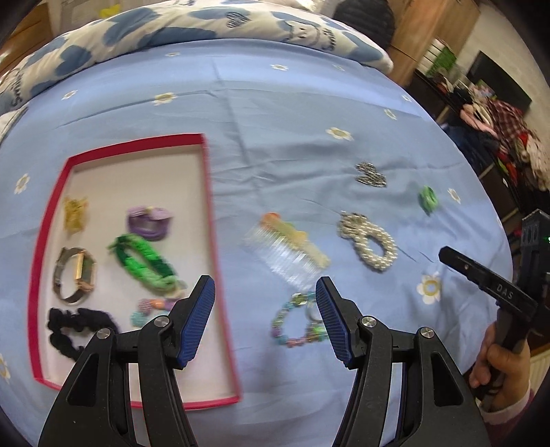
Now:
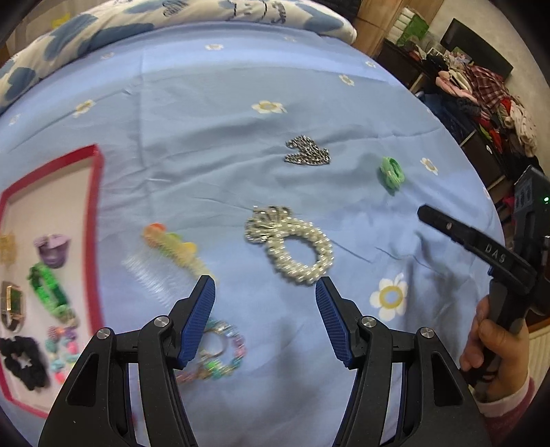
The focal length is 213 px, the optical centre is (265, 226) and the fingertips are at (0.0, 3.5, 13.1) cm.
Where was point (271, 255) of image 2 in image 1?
[357, 247]
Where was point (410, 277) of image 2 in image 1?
[442, 276]
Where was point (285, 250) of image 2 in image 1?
[367, 245]
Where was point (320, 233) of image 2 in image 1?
[388, 236]
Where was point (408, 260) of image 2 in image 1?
[440, 264]
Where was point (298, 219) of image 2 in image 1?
[373, 224]
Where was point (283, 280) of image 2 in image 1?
[365, 266]
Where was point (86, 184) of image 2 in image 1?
[194, 169]
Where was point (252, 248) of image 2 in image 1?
[343, 241]
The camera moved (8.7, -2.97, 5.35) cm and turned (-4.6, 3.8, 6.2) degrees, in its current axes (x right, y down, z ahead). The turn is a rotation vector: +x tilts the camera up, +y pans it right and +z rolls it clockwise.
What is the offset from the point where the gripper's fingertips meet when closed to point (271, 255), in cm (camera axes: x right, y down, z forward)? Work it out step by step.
Same point in image 1: (357, 247)
Lens distortion: too large to triangulate
Depth by eye ≈ 18.6 cm
Right of the camera = (x - centre x) × depth / focal length = (271 - 265) × 18.6 / 213 = 0.5 cm
Down from the camera = (y - centre y) × depth / focal length = (255 - 226) × 18.6 / 213 = 2.5 cm
From the fingertips = (right, down, depth) - fingertips = (0.5, 2.5, 18.6) - (0.0, 3.5, 13.1) = (0.5, -1.0, 5.5) cm
Between the fingers? no
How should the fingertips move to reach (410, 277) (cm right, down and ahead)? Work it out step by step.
Same point in image 1: (442, 276)
Lens distortion: large, but it mostly cancels out here
Corrected for the turn = (442, 276) rotated by (4.6, -3.8, -6.2) degrees = (421, 239)
Disparity in y = 239 - 277 = -38 px
Pixels from centre = 239 - 226 = 13 px
Depth = (focal length × move down - pixels from centre × move ahead) / disparity = (213 × (-2.97) - 13 × 5.35) / (-38) = (-632.61 - 69.55) / (-38) = -702.16 / (-38) = 18.5 cm
Right of the camera ≈ 15.6 cm
Down from the camera ≈ 5.5 cm
From the fingertips = (right, down, depth) - fingertips = (15.6, 5.5, 18.5) - (0.0, 3.5, 13.1) = (15.6, 2.0, 5.4) cm
Between the fingers? no
